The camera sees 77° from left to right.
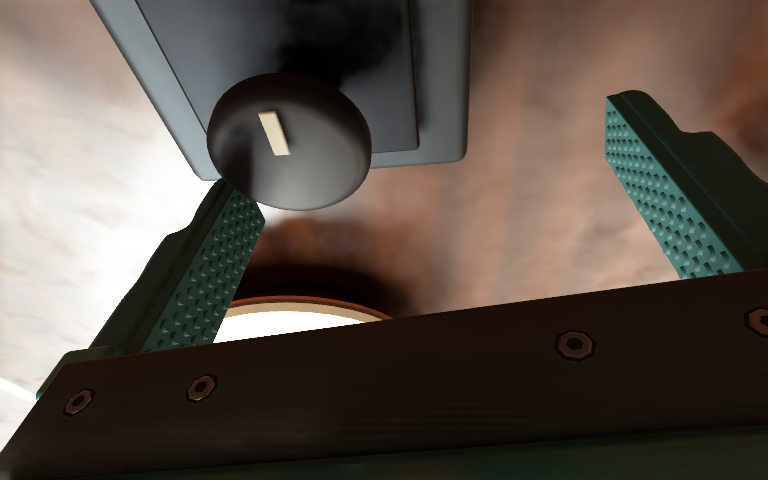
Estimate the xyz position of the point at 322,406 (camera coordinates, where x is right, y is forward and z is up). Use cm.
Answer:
(-0.8, 6.0, -2.1)

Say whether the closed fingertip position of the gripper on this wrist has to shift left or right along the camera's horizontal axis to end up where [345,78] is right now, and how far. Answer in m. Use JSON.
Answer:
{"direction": "left", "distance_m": 0.021}

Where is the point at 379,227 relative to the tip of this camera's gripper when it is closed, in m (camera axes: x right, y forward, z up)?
(-0.013, 0.093, -0.017)

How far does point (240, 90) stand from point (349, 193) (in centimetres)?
3.9

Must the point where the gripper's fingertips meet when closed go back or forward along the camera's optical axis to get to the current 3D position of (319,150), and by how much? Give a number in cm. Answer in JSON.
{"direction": "back", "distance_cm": 3.2}

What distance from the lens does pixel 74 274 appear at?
279mm

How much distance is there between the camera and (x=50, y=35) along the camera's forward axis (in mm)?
160

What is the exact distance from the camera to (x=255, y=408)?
6.3cm

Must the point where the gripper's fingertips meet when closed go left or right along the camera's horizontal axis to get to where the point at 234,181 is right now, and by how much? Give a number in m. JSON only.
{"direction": "left", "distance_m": 0.050}

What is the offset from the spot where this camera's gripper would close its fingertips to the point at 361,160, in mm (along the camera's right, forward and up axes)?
(-16, -29, -3)

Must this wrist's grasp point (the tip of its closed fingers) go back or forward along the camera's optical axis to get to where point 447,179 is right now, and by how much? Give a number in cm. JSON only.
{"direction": "forward", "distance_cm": 6.5}

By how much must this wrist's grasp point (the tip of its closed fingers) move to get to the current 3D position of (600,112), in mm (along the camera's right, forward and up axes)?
(74, 36, 26)

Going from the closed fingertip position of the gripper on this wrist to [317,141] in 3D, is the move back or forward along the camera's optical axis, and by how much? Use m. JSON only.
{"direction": "back", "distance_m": 0.034}

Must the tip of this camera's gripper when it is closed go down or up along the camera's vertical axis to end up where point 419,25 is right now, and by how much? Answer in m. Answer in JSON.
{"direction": "up", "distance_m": 0.033}

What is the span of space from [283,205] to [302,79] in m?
0.04

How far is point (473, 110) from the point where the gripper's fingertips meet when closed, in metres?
0.05

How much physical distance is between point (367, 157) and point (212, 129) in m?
0.04

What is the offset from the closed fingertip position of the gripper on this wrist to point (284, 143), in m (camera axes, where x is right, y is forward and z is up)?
(-0.034, -0.036, 0.000)

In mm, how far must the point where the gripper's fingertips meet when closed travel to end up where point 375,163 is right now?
22

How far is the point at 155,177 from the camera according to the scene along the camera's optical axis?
0.21 metres
